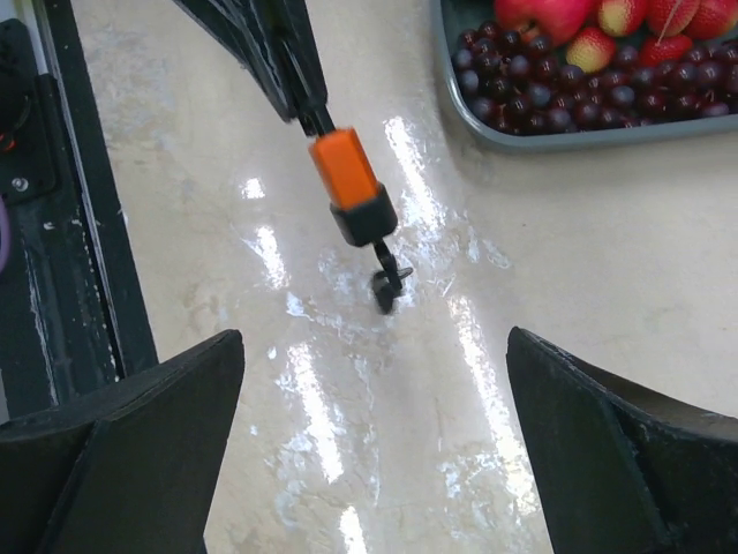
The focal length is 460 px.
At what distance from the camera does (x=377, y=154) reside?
42.6 cm

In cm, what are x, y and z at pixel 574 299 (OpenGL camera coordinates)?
(17.0, -1.3, -39.1)

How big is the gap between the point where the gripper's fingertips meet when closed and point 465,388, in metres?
0.264

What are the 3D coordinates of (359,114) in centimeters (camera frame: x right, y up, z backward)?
(-1.8, 16.2, -43.3)

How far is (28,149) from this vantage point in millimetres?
455

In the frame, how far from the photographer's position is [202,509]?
11.6 cm

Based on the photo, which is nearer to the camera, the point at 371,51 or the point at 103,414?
the point at 103,414

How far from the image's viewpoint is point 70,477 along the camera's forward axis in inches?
2.59

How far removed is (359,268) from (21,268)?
1.104ft

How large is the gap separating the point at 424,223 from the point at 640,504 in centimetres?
35.2

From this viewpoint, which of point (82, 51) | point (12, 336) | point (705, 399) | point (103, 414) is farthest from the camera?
point (82, 51)

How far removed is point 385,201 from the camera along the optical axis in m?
0.166

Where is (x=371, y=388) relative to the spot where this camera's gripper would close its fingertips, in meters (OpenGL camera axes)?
(-0.004, -0.074, -0.250)

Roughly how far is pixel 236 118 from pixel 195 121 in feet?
0.142

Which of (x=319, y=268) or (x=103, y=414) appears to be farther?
(x=319, y=268)

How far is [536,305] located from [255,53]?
0.313m

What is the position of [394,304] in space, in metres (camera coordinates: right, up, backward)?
(0.015, -0.018, -0.407)

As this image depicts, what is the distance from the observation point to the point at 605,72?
0.387 metres

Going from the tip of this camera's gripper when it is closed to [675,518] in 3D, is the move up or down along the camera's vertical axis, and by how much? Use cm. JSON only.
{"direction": "down", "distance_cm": 1.6}

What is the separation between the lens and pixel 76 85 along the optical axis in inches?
18.61

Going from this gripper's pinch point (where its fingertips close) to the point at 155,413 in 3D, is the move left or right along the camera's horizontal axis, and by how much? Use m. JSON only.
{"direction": "left", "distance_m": 0.043}

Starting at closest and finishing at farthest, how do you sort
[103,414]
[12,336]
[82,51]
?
[103,414] → [12,336] → [82,51]

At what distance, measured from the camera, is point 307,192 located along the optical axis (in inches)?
16.87

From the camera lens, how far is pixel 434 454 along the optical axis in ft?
1.271

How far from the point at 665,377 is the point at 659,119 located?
219 mm

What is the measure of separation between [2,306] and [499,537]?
0.510 metres
